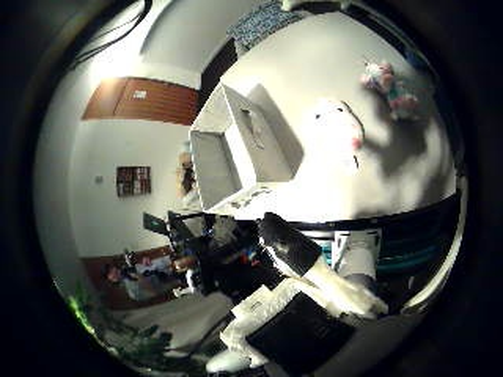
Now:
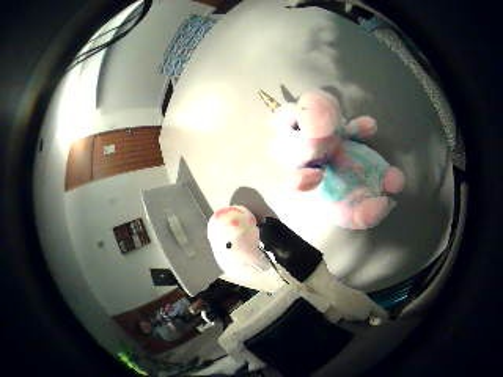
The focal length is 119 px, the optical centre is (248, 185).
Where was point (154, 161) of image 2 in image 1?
[181, 118]
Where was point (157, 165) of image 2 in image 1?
[183, 124]
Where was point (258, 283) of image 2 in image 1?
[314, 209]
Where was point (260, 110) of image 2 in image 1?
[353, 67]
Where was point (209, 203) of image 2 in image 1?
[286, 116]
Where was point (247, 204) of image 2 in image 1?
hidden
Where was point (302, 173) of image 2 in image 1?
moved
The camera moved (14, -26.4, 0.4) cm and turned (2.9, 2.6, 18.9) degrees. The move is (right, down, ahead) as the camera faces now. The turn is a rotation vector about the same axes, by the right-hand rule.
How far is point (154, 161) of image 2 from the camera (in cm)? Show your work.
Match in image 1: (181, 118)
Lens distortion: too large to triangulate
Depth ≈ 234.8 cm
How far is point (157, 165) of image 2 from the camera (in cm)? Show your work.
Match in image 1: (183, 124)
Lens distortion: too large to triangulate
Depth ≈ 237.9 cm
